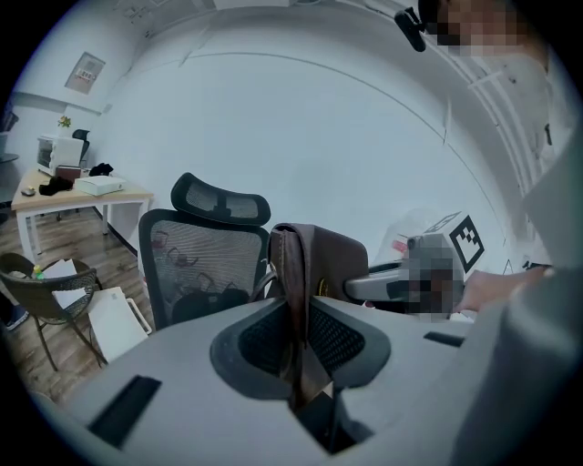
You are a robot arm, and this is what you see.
<question>Along the viewing direction, how far away is the surface at 278,170?
Options: 485 millimetres | 290 millimetres | 174 millimetres | 809 millimetres</question>
<answer>809 millimetres</answer>
<question>What's the z-distance of the surface at 297,302 from the camera?
Options: 68 millimetres | 98 millimetres | 141 millimetres</question>
<answer>98 millimetres</answer>
<question>1400 millimetres — is the surface at 319,202 closer than that to the camera?
Options: No | Yes</question>
<answer>Yes</answer>
<question>Could you estimate how far the surface at 372,243 is from the camera?
Options: 871 millimetres | 3732 millimetres | 421 millimetres | 1803 millimetres</question>
<answer>871 millimetres</answer>
<question>What is the distance between the camera and the surface at 220,194?
Options: 1000 millimetres | 489 millimetres</question>
<answer>489 millimetres</answer>
